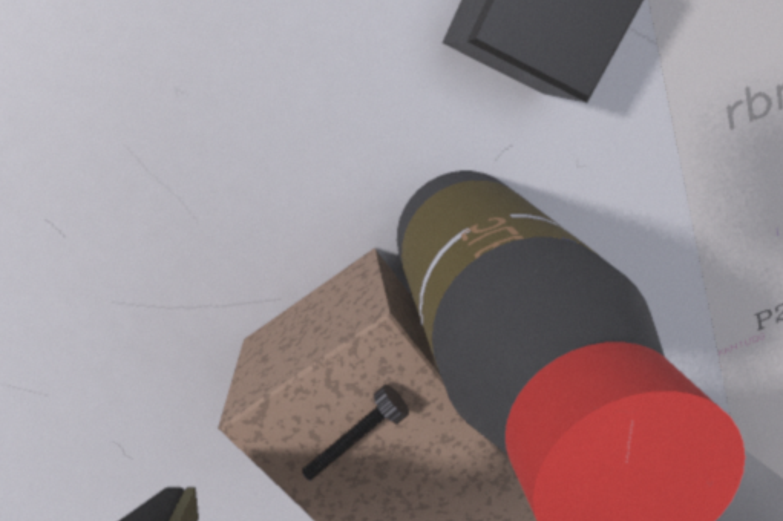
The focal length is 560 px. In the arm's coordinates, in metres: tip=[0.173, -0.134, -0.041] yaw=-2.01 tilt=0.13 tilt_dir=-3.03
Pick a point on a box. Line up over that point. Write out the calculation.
Box: pixel (394, 480)
Going straight down, the gripper lands at: (368, 434)
Offset right in the image ≈ 0.006 m
Offset up in the image ≈ -0.016 m
Image right, in the arm's axes = (cos(yaw), sin(yaw)) = (cos(-2.01), sin(-2.01)) = (-0.425, -0.905)
Image up, in the arm's axes = (-sin(yaw), cos(yaw)) = (0.905, -0.425)
Move = offset right × image right + offset up × image up = 0.006 × (-0.425, -0.905) + (-0.016) × (0.905, -0.425) = (-0.017, 0.001) m
New position = tip + move = (0.173, -0.134) + (-0.017, 0.001) = (0.156, -0.133) m
Length of the move = √((-0.017)² + 0.001²) = 0.017 m
Lined up already (within 0.02 m)? 0.017 < 0.02, so yes
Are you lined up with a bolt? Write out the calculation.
Bolt: pixel (385, 408)
Going straight down, the gripper lands at: (368, 434)
Offset right in the image ≈ 0.003 m
Offset up in the image ≈ 0.014 m
Image right, in the arm's axes = (cos(yaw), sin(yaw)) = (cos(-2.01), sin(-2.01)) = (-0.425, -0.905)
Image up, in the arm's axes = (-sin(yaw), cos(yaw)) = (0.905, -0.425)
Move = offset right × image right + offset up × image up = 0.003 × (-0.425, -0.905) + 0.014 × (0.905, -0.425) = (0.011, -0.009) m
New position = tip + move = (0.173, -0.134) + (0.011, -0.009) = (0.184, -0.143) m
Length of the move = √(0.011² + (-0.009)²) = 0.014 m
Lined up (within 0.02 m)? 0.014 < 0.02, so yes
